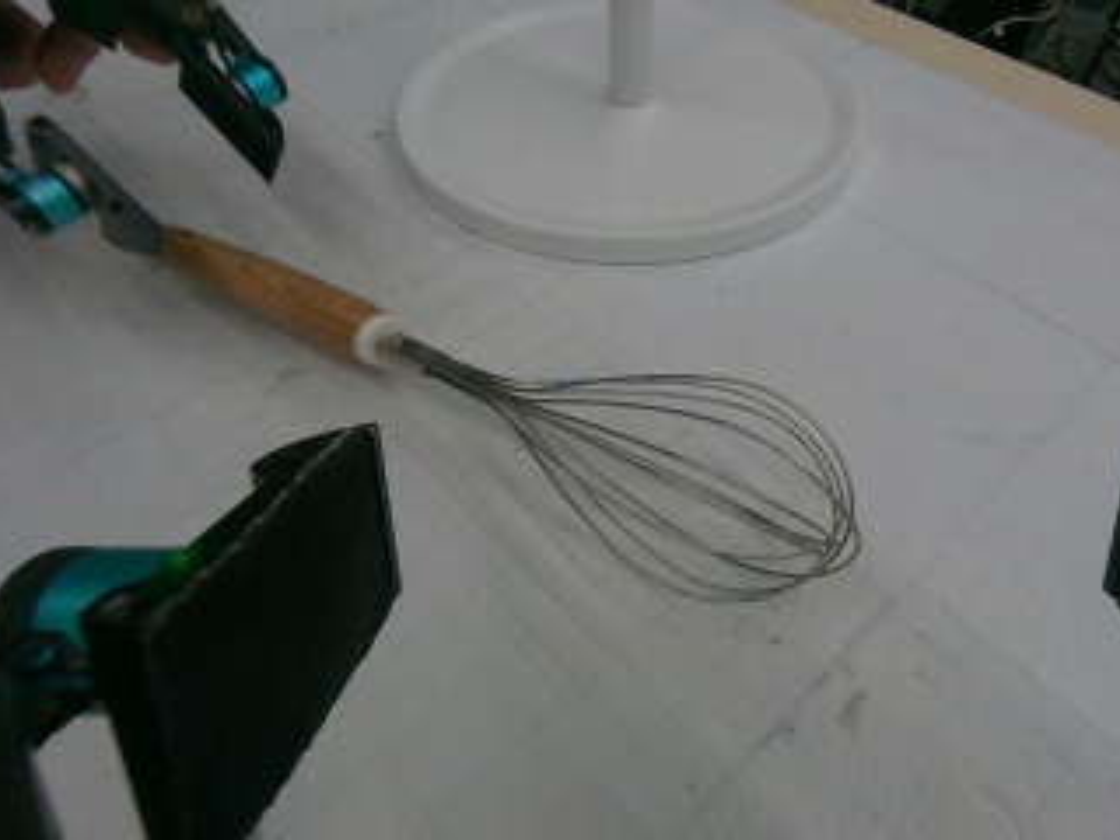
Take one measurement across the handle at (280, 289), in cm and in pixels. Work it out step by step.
Actual size: about 1.8 cm
Endpoints: (268, 319), (290, 268)
Apparent size = sqrt((290 - 268)^2 + (319 - 268)^2) = 56 px
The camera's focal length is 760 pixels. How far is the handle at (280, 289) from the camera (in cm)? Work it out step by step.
Depth = focal length * actual size / apparent size = 760 * 1.8 / 56 = 24.4 cm
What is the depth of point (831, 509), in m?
0.220
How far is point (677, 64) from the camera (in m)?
0.367
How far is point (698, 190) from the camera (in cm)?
30.0
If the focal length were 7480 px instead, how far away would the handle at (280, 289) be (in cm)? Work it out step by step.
Depth = focal length * actual size / apparent size = 7480 * 1.8 / 56 = 240.4 cm
